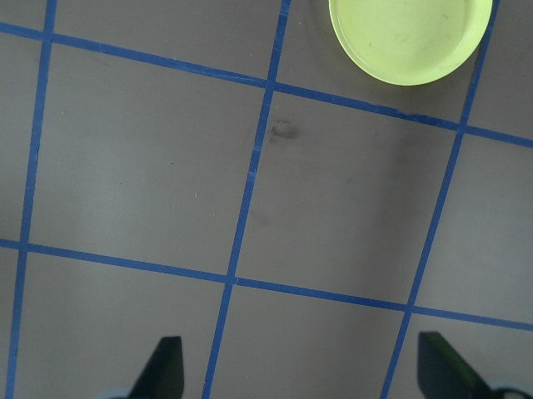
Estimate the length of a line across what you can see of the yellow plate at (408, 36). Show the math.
Actual size ~ 15.9 cm
Edges: (340, 43), (479, 43)
Size in the image = 479 - 340 = 139 px
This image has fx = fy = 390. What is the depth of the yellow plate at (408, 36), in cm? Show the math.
Depth = focal length * actual size / size in the image = 390 * 15.9 / 139 = 44.6 cm
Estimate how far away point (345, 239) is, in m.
0.48
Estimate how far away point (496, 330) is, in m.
0.52
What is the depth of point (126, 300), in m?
0.47
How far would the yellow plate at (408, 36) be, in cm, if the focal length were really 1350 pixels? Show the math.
Depth = focal length * actual size / size in the image = 1350 * 15.9 / 139 = 154.4 cm
